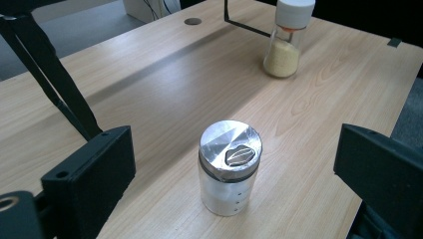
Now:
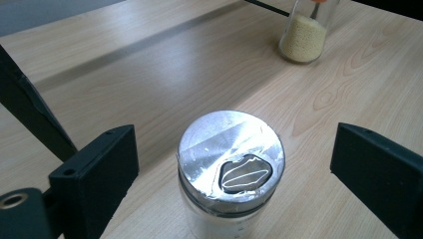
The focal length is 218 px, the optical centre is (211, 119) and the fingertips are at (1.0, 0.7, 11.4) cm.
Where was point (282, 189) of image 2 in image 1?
[269, 174]
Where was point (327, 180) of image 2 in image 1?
[302, 166]
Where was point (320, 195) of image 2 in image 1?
[297, 177]
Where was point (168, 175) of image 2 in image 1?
[184, 170]
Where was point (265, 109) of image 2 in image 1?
[254, 116]
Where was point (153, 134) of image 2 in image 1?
[170, 141]
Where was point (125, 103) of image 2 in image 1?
[144, 118]
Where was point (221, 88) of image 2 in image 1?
[219, 101]
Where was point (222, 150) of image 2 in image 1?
[225, 143]
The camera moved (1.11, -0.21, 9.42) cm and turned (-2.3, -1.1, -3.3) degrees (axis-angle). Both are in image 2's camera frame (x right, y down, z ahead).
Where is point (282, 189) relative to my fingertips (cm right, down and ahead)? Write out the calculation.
In image 1: (269, 174)
Lens distortion: small
Corrected for the turn = (269, 174) rotated by (2.3, 1.1, 3.3) degrees = (270, 168)
Disparity in y = 168 - 189 = -21 px
Pixels from centre = 168 - 119 = 49 px
Depth = (focal length * move down - pixels from centre * move ahead) / disparity = (218 * (-0.21) - 49 * 9.42) / (-21) = (-45.78 - 461.58) / (-21) = -507.36 / (-21) = 24.2 cm
Right of the camera = (x - centre x) * depth / focal length = (282 - 211) * 24.2 / 218 = 7.9 cm
Down from the camera = (y - centre y) * depth / focal length = (189 - 119) * 24.2 / 218 = 7.8 cm
From the fingertips = (right, down, depth) - fingertips = (7.9, 7.8, 24.2) - (1.0, 0.7, 11.4) = (6.9, 7.1, 12.8) cm
Would closing now pinch that exact spot? no
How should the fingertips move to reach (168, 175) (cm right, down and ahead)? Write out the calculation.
In image 1: (184, 170)
Lens distortion: small
Corrected for the turn = (184, 170) rotated by (2.3, 1.1, 3.3) degrees = (186, 159)
Disparity in x = 186 - 168 = 18 px
Pixels from centre = 186 - 211 = -25 px
Depth = (focal length * move right - pixels from centre * move ahead) / disparity = (218 * 1.11 - (-25) * 9.42) / 18 = (241.98 - (-235.5)) / 18 = 477.48 / 18 = 26.5 cm
Right of the camera = (x - centre x) * depth / focal length = (168 - 211) * 26.5 / 218 = -5.2 cm
Down from the camera = (y - centre y) * depth / focal length = (175 - 119) * 26.5 / 218 = 6.8 cm
From the fingertips = (right, down, depth) - fingertips = (-5.2, 6.8, 26.5) - (1.0, 0.7, 11.4) = (-6.2, 6.1, 15.1) cm
Would closing now pinch that exact spot? no
